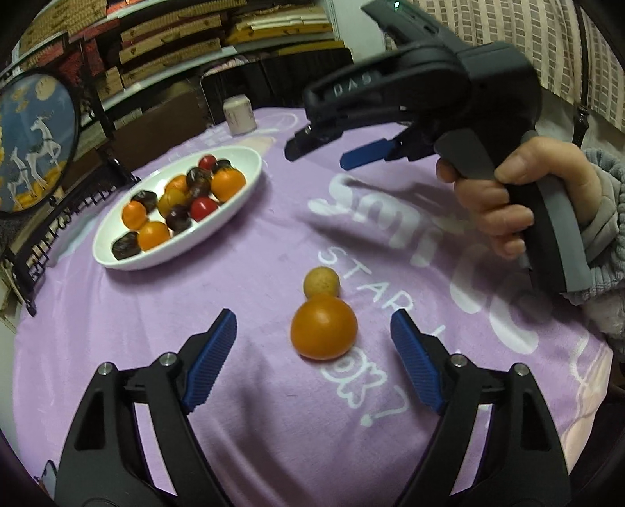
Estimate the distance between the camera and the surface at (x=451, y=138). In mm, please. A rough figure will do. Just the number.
109

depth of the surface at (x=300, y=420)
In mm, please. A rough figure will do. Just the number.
106

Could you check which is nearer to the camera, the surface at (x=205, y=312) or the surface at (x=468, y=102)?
surface at (x=468, y=102)

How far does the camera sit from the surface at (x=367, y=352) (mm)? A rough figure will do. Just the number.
129

